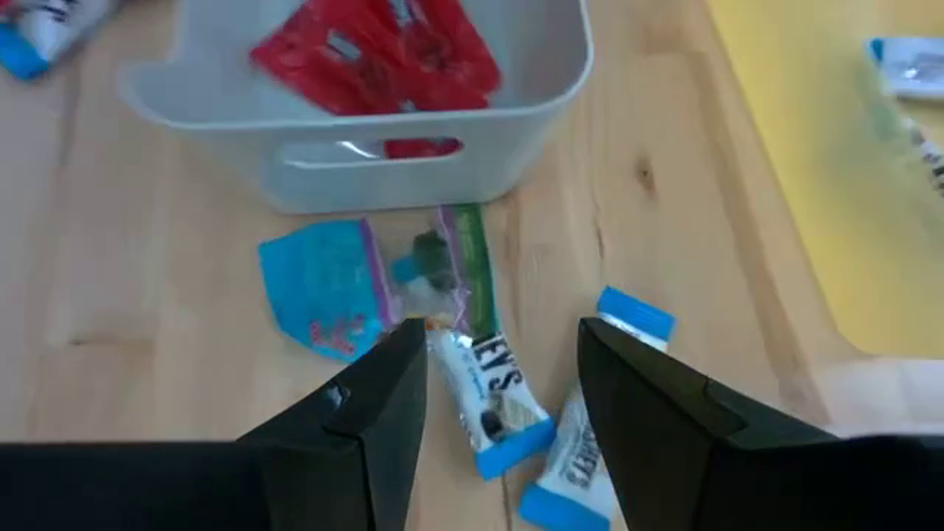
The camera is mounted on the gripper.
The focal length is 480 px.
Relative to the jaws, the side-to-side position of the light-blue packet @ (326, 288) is 7 cm left.
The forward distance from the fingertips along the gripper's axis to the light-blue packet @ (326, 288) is 8 cm.
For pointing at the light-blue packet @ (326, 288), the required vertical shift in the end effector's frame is down.
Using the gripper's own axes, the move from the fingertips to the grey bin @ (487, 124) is 1 cm left, 4 cm up and 5 cm forward.
